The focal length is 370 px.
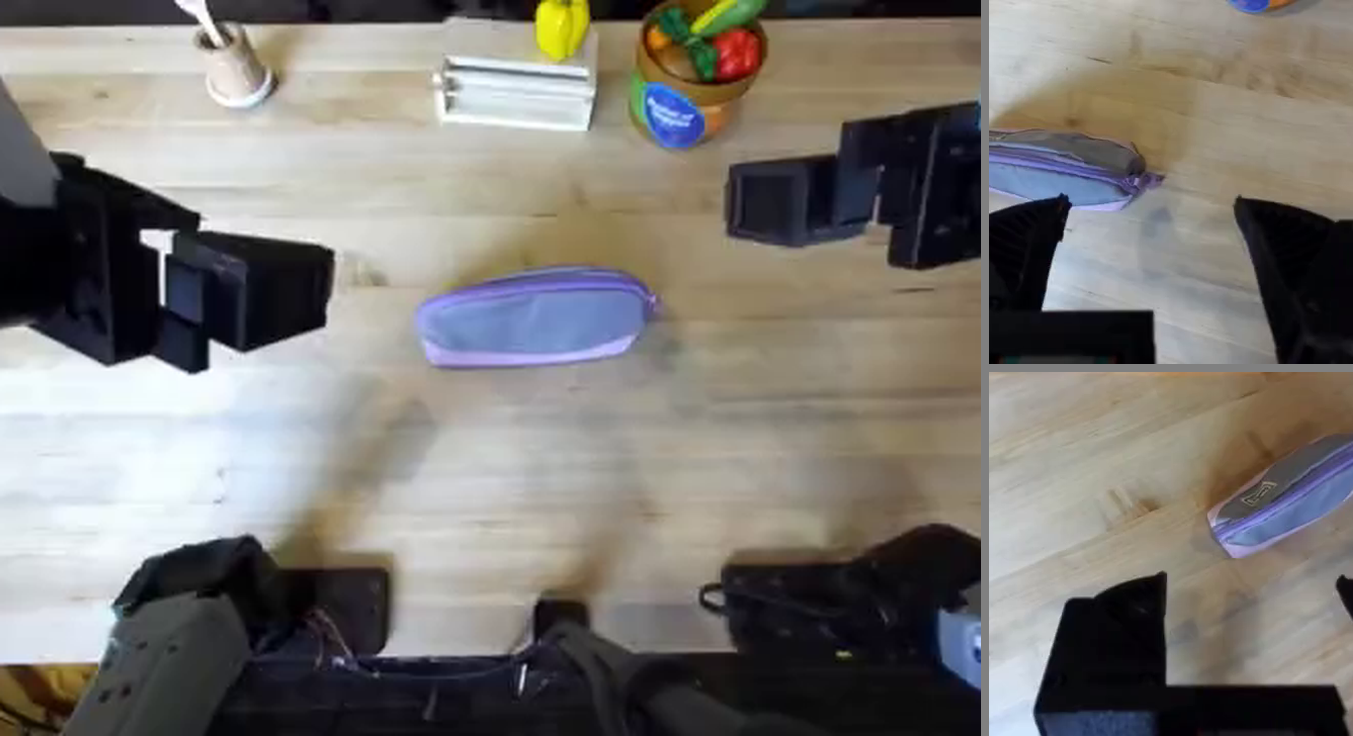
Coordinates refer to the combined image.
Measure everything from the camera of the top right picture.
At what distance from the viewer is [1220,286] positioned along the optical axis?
1.368ft

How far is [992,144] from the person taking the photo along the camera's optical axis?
364 mm

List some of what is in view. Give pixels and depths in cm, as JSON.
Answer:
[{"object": "bag", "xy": [1040, 169], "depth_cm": 36.1}]

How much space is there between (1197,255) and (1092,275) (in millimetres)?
125

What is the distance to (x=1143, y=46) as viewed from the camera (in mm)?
455

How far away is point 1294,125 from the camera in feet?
1.409

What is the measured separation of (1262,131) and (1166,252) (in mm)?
177

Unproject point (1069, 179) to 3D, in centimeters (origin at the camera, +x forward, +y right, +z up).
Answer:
(36.6, -10.2, 0.3)

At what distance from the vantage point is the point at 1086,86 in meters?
0.455

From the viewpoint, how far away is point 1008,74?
1.527 feet

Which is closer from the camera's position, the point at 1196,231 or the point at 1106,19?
the point at 1196,231

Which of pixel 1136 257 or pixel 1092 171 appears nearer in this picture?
pixel 1092 171

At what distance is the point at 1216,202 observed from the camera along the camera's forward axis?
427mm

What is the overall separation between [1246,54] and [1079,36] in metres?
0.210

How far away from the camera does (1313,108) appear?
430mm

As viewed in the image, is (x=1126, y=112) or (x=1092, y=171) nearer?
(x=1092, y=171)

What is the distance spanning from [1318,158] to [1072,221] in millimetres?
292

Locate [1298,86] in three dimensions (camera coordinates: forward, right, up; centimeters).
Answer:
(43.4, 14.7, 11.0)
